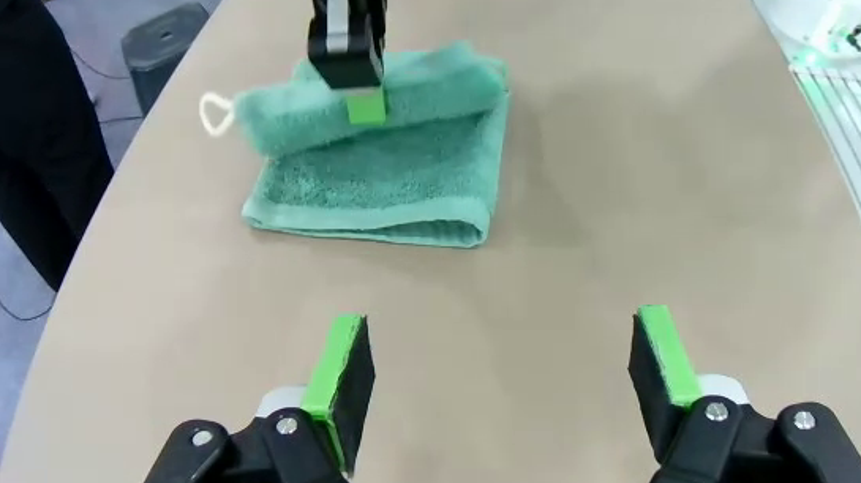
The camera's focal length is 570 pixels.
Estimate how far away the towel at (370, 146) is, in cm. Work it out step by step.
Actual size ~ 17.0 cm
Edges: (255, 146), (501, 146)
Apparent size = 501 - 255 = 246 px
Distance = focal length * actual size / apparent size = 570 * 17.0 / 246 = 39.4 cm
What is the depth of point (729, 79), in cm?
49.5
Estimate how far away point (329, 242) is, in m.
0.36
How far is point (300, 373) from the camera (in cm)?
30.2
